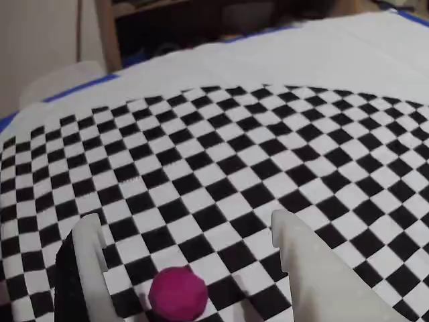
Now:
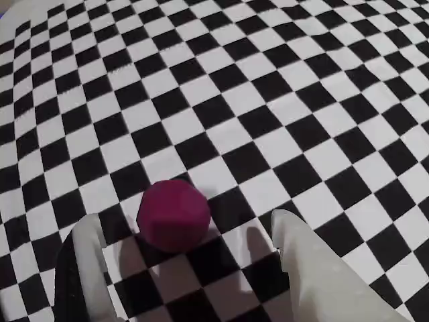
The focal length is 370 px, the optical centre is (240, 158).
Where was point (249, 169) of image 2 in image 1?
[240, 261]
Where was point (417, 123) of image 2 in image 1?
[383, 214]
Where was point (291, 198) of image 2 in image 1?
[274, 282]
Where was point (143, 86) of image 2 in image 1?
[149, 196]
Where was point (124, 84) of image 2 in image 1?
[133, 193]
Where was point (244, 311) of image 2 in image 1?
out of view
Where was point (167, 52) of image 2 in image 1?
[169, 168]
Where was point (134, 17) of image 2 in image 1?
[139, 134]
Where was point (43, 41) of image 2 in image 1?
[58, 148]
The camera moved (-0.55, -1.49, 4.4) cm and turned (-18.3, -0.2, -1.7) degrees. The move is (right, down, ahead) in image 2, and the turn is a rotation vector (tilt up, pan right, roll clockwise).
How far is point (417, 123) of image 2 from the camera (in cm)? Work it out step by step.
In image 1: (383, 214)
Lens distortion: too large to triangulate
Depth: about 21.1 cm
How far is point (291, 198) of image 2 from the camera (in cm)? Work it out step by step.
In image 1: (274, 282)
Lens distortion: too large to triangulate
Depth: about 18.8 cm
